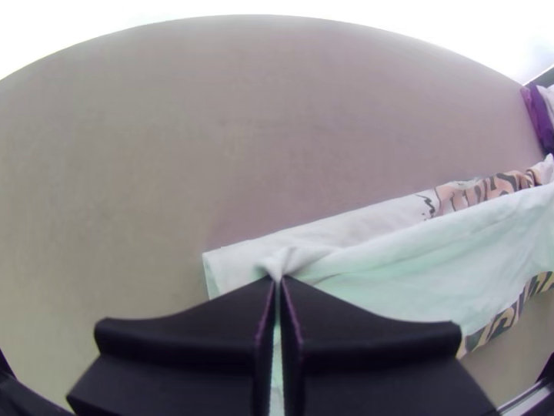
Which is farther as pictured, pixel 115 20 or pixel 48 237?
pixel 115 20

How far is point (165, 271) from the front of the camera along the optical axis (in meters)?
0.159

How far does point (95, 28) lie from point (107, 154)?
16.7cm

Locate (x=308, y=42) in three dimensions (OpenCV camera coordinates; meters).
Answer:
(0.031, -0.166, 0.229)

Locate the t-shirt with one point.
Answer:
(418, 270)

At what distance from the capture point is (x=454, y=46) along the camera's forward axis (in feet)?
1.051

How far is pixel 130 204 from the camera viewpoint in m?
0.162

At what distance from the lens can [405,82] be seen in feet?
0.821

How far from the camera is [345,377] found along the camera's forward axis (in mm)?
40

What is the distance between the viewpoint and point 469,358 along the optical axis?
0.633 feet

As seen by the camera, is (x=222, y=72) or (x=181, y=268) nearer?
(x=181, y=268)

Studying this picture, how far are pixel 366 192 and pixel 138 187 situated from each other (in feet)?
0.565

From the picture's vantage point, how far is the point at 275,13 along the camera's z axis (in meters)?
0.232

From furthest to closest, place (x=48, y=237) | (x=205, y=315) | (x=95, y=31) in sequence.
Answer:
(x=95, y=31), (x=48, y=237), (x=205, y=315)

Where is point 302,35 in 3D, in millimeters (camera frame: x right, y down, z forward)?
(26, -176, 230)

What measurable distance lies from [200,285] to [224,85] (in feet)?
0.507

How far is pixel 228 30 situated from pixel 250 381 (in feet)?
0.883

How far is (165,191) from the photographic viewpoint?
0.170 metres
